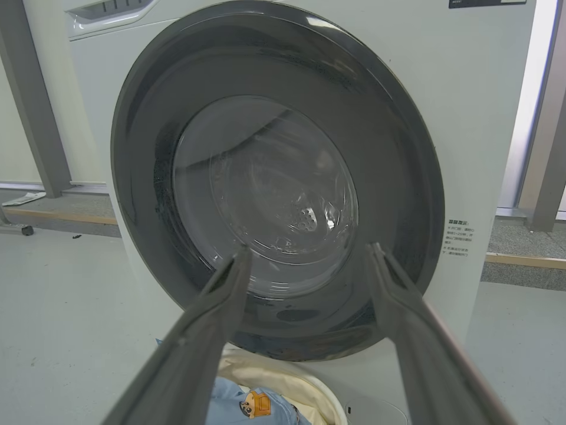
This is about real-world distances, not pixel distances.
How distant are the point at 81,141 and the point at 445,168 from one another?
2152 millimetres

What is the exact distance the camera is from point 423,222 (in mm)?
305

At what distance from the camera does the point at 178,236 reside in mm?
509

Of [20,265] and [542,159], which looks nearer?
[542,159]

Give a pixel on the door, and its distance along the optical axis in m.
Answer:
(278, 177), 0.441 m

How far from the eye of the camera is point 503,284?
0.954m

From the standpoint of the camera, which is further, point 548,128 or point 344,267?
point 548,128

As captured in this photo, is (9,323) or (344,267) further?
(9,323)

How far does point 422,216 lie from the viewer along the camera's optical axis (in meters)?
0.305

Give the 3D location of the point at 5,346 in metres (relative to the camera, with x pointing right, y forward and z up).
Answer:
(-0.817, 0.879, -0.395)

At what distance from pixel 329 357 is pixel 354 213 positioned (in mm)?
220

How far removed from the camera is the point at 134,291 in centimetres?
111.5

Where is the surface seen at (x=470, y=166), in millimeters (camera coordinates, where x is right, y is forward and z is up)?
(212, 308, 52)

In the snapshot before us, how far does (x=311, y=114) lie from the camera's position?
0.345 m

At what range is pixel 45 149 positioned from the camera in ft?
6.130

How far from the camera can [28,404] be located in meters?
0.685

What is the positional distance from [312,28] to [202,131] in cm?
23.0

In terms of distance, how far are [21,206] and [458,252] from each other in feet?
7.617
